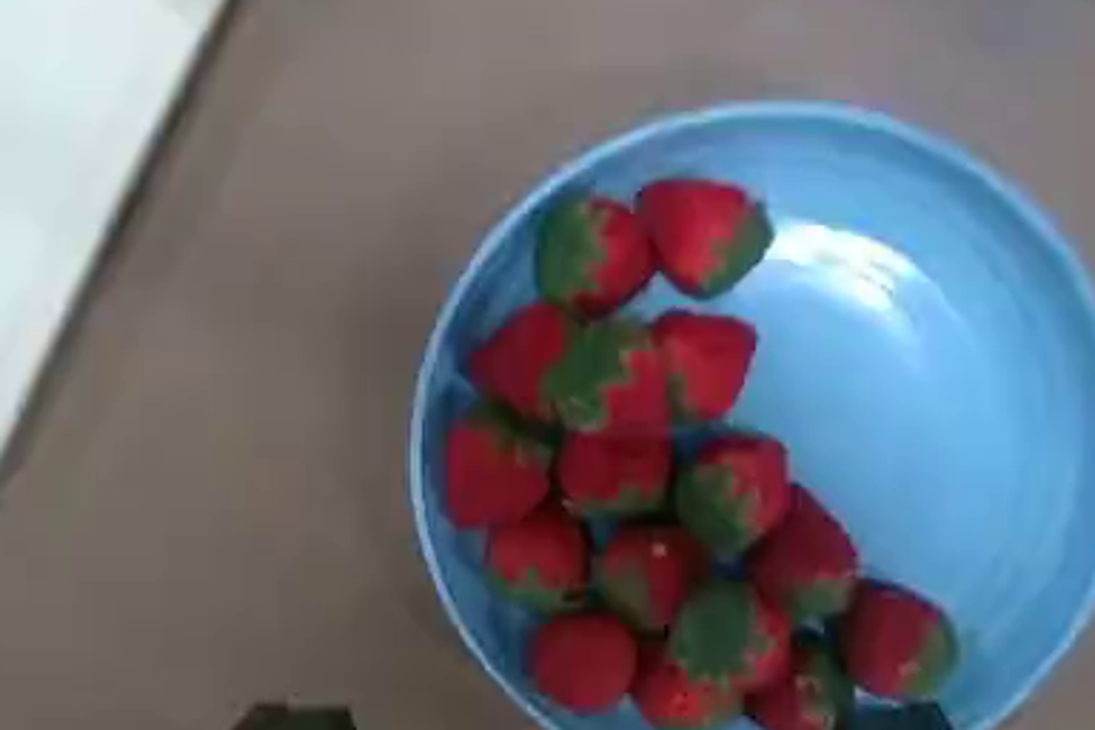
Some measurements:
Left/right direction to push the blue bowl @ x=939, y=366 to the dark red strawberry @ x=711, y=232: left.
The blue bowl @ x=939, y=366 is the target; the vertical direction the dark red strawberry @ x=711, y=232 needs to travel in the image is down.
